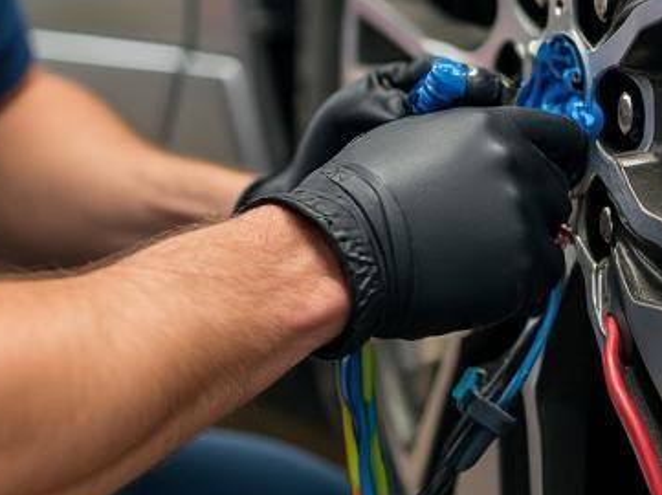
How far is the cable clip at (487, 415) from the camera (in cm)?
118.3
